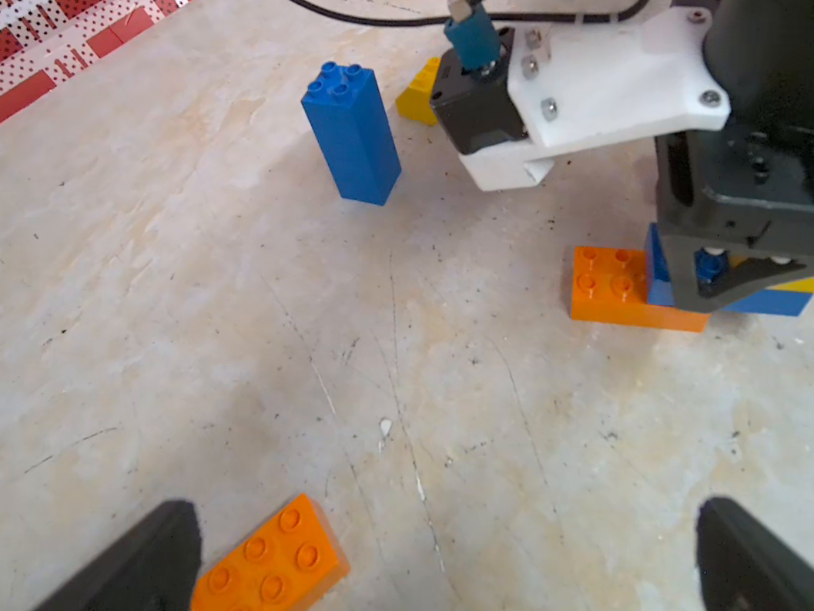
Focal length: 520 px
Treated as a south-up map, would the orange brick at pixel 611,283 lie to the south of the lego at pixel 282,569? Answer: yes
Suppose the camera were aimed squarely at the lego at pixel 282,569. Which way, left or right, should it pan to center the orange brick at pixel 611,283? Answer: right
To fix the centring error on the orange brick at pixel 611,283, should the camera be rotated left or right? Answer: right
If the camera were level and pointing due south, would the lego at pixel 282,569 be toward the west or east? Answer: east
